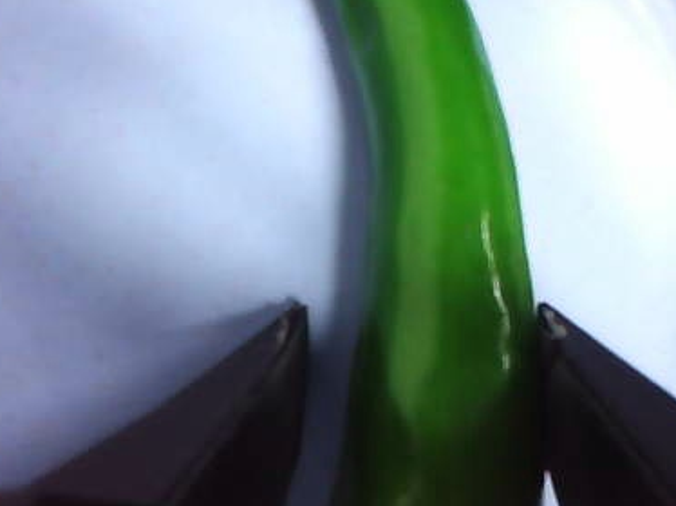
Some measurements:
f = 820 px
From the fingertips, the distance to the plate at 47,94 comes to 7.1 cm.
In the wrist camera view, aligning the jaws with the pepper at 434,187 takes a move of 0.2 cm right and 2.4 cm up.
